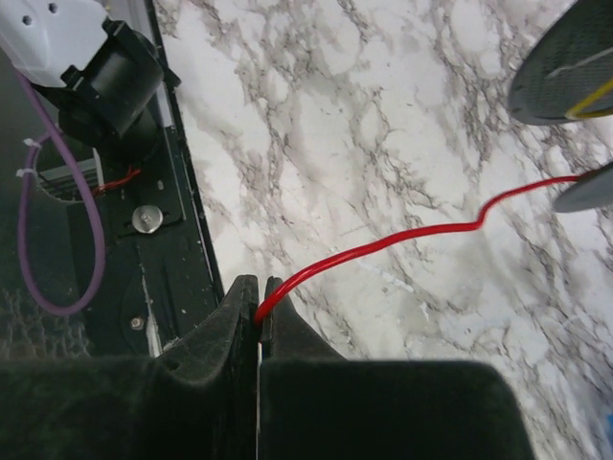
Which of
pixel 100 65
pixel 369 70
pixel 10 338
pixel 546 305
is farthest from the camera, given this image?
pixel 369 70

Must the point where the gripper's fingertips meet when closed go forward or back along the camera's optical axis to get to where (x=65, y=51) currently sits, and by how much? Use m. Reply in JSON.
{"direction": "forward", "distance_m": 0.119}

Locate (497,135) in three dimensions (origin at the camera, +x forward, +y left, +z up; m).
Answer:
(0.454, -0.202, 0.100)

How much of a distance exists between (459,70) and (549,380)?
330 mm

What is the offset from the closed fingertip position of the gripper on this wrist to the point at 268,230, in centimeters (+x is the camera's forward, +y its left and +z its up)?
(26.1, 2.2, 1.9)

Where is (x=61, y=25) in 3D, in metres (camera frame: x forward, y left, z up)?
(0.261, 0.161, 0.135)

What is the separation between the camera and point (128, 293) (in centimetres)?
38.0

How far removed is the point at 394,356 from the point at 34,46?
0.37 m

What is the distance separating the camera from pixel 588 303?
40.6 centimetres

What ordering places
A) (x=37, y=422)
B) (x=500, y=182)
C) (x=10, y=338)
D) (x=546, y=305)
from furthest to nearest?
1. (x=500, y=182)
2. (x=546, y=305)
3. (x=10, y=338)
4. (x=37, y=422)

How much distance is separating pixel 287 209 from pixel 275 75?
15.9 cm

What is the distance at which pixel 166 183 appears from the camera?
1.354 feet

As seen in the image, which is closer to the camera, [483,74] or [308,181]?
[308,181]

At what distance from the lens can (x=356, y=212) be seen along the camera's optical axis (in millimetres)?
420

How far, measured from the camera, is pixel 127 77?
0.999ft

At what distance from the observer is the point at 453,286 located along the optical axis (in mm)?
404

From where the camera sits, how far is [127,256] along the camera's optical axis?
0.39 m

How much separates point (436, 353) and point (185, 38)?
43.0 cm

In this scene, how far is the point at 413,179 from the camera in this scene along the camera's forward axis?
434mm

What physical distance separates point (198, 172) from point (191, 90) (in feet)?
0.33

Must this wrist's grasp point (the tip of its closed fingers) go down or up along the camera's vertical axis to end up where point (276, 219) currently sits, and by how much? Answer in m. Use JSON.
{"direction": "up", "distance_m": 0.030}

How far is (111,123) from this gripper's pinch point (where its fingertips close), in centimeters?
22.9

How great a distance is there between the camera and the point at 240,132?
0.44 m

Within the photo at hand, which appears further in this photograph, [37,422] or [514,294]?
[514,294]

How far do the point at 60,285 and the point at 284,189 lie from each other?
236 mm

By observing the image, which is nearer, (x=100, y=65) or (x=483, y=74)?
(x=100, y=65)

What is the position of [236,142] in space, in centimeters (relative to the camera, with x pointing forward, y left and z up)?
(43.6, 7.5, 9.3)
